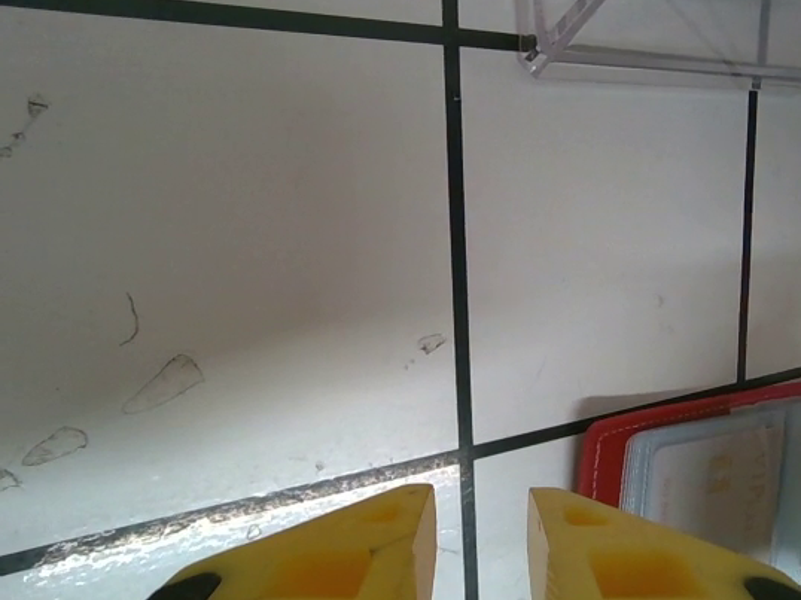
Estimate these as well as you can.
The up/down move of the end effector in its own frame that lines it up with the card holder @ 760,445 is 5.2 cm down.
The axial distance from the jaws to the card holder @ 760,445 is 7.8 cm.
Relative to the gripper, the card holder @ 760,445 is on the right.
